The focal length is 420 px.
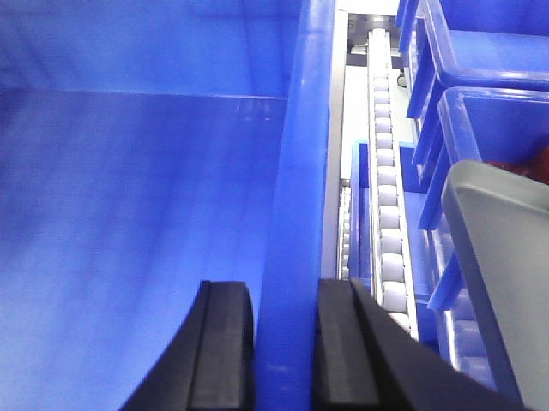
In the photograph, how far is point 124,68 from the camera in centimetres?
36.5

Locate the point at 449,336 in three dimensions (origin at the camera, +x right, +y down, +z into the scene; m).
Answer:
(0.156, 0.129, 0.383)

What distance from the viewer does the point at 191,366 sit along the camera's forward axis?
0.262 feet

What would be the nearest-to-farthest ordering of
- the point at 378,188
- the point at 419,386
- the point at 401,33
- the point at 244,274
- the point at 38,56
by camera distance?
the point at 419,386
the point at 244,274
the point at 38,56
the point at 378,188
the point at 401,33

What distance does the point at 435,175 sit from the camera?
427mm

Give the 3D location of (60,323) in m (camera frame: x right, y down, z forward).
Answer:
(-0.137, 0.084, 0.274)

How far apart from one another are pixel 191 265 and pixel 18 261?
125 mm

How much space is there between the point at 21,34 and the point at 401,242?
414 millimetres

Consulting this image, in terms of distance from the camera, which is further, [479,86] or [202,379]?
[479,86]

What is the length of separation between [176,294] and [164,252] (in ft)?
0.115

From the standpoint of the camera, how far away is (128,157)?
352 mm

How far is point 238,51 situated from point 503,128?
0.976 feet

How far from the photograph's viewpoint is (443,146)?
409 mm

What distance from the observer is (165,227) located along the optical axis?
311mm

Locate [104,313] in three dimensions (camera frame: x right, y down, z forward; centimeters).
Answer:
(-11.0, 7.8, 27.5)

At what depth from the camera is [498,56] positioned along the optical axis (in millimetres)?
691

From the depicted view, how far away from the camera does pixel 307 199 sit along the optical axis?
0.448 ft

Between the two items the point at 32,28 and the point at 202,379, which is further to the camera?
the point at 32,28

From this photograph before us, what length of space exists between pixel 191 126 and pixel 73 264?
0.468 ft

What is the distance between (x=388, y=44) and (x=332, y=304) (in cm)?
73.7

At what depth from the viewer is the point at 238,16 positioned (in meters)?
0.307

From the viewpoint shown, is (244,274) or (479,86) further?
(479,86)

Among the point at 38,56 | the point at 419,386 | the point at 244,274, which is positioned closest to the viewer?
the point at 419,386
